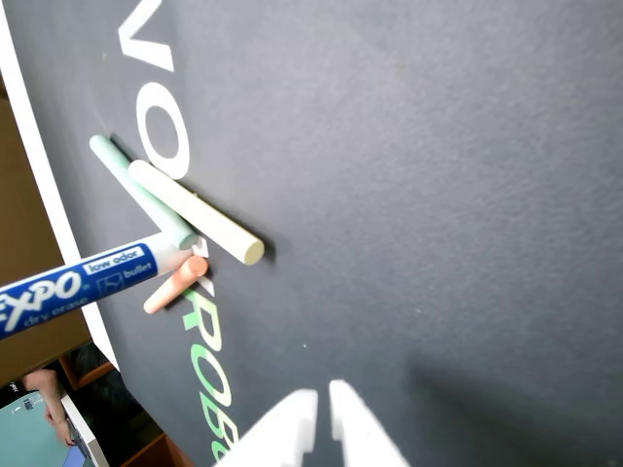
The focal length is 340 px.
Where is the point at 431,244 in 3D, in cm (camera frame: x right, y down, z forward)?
(2.8, 0.1, 7.9)

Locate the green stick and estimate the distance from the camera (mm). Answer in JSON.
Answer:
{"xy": [141, 190], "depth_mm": 155}

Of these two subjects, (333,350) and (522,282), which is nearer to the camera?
(522,282)

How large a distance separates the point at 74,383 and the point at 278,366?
5.643 feet

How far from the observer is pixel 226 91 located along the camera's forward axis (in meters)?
0.106

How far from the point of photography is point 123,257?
13.9cm

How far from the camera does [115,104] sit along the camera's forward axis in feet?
0.523

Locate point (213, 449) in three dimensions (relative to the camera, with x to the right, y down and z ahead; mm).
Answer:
(-68, 150, 239)

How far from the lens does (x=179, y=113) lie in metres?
0.127

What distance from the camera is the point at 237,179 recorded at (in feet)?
0.387

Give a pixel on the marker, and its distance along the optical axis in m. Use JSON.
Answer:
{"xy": [83, 284], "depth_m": 0.128}

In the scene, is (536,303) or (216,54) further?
(216,54)

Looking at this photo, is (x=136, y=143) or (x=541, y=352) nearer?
(x=541, y=352)

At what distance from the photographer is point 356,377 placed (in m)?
0.112

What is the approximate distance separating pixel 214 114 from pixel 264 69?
0.028 metres

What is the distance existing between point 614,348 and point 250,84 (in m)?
0.105

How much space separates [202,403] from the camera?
0.724 feet

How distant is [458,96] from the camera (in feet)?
0.213

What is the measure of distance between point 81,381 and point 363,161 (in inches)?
70.55
